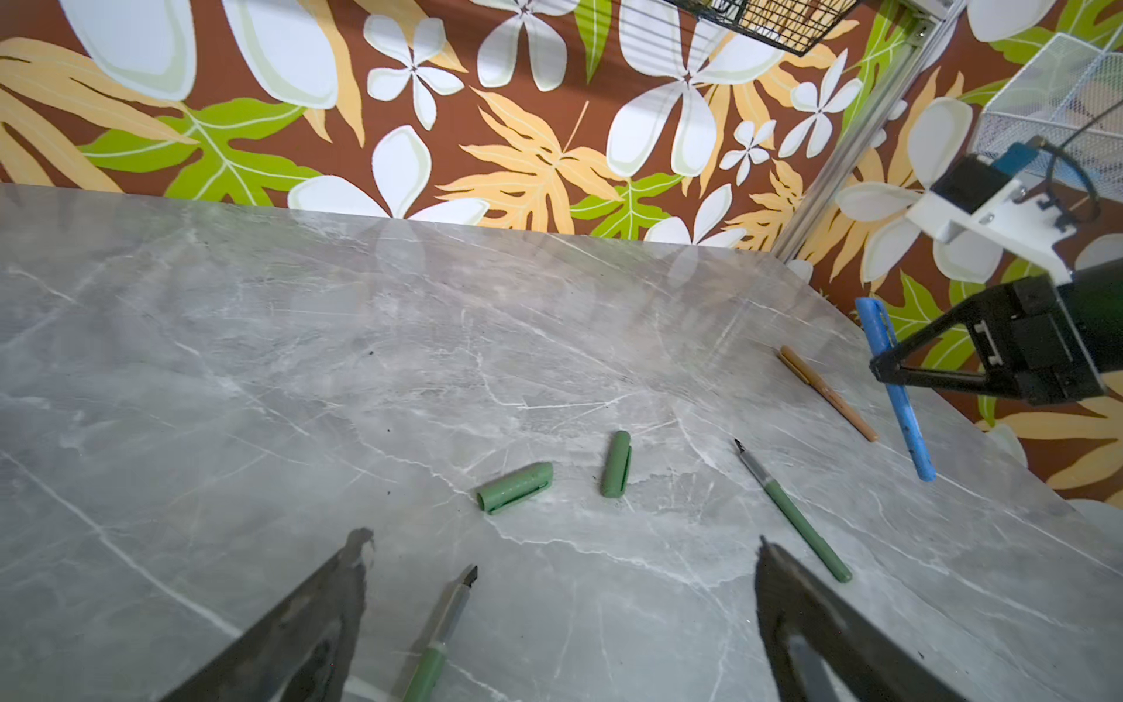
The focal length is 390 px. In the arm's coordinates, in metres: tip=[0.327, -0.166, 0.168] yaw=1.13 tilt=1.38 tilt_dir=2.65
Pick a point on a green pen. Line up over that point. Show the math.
Green pen: pixel (820, 547)
Going straight down, the gripper lands: below the image
Gap right in the image ~ 0.256 m
Gap up in the image ~ 0.107 m
Image right, in the arm's axes = (cos(yaw), sin(yaw)) = (cos(1.13), sin(1.13)) = (0.427, 0.904)
Image up, in the arm's axes = (-sin(yaw), cos(yaw)) = (-0.904, 0.427)
Move = gap right * image right + gap up * image up = 0.256 * (0.427, 0.904) + 0.107 * (-0.904, 0.427) = (0.013, 0.277) m
Target = tip + move = (0.327, -0.166) + (0.013, 0.277) = (0.340, 0.111) m
Distance to move = sqrt(0.013**2 + 0.277**2) = 0.277 m
Already lined up (within 0.02 m)? 0.277 >= 0.02, so no
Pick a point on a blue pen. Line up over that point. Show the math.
Blue pen: pixel (871, 310)
Going straight down, the gripper lands: below the image
Gap right in the image ~ 0.259 m
Gap up in the image ~ 0.214 m
Image right, in the arm's axes = (cos(yaw), sin(yaw)) = (cos(1.13), sin(1.13)) = (0.427, 0.904)
Image up, in the arm's axes = (-sin(yaw), cos(yaw)) = (-0.904, 0.427)
Move = gap right * image right + gap up * image up = 0.259 * (0.427, 0.904) + 0.214 * (-0.904, 0.427) = (-0.083, 0.326) m
Target = tip + move = (0.327, -0.166) + (-0.083, 0.326) = (0.244, 0.160) m
Distance to move = sqrt((-0.083)**2 + 0.326**2) = 0.336 m
Already lined up (within 0.02 m)? 0.336 >= 0.02, so no
